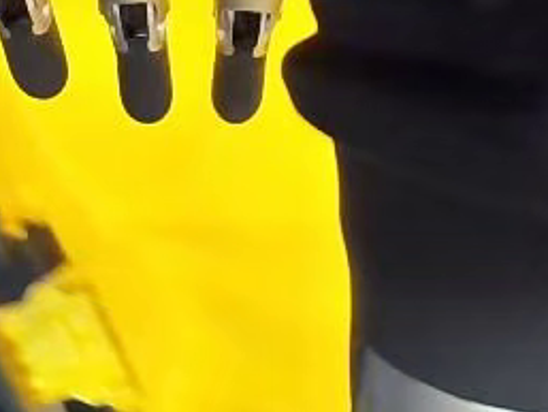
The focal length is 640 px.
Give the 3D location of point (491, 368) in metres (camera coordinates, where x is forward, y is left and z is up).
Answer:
(0.080, -0.027, -0.020)

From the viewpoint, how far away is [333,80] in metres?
0.07

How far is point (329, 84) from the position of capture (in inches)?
2.84

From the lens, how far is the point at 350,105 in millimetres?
71

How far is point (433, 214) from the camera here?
2.88 inches

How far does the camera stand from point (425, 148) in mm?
67

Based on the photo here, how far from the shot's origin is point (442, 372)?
84 mm

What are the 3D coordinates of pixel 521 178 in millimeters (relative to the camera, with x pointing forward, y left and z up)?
(65, -25, 3)

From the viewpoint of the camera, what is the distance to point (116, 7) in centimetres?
14.7

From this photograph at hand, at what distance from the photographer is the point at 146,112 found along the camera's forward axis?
176mm

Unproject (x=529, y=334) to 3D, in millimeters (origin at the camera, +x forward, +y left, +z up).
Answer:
(77, -30, -15)

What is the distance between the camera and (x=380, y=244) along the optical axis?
0.265 feet
